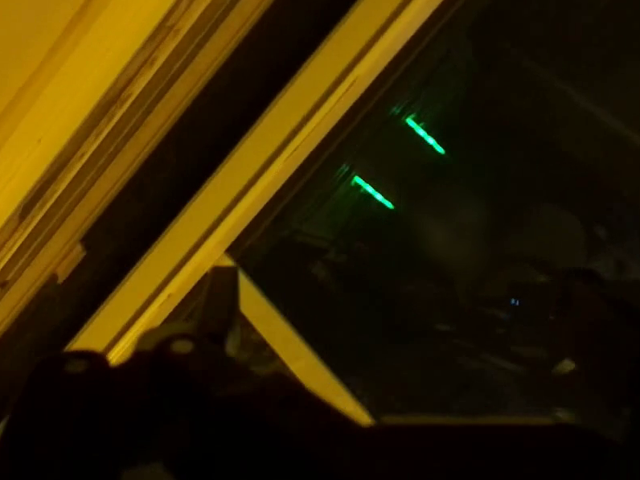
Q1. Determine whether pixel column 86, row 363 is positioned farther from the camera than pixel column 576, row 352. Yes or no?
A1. no

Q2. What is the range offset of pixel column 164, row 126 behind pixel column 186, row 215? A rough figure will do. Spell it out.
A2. eight centimetres

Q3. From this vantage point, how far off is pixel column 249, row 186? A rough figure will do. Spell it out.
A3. thirty-three centimetres

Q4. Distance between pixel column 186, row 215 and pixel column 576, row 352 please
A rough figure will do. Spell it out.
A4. twenty-four centimetres

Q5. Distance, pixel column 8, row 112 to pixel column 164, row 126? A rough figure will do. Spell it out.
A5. eleven centimetres

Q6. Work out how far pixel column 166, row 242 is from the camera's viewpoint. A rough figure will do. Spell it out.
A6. thirty-four centimetres

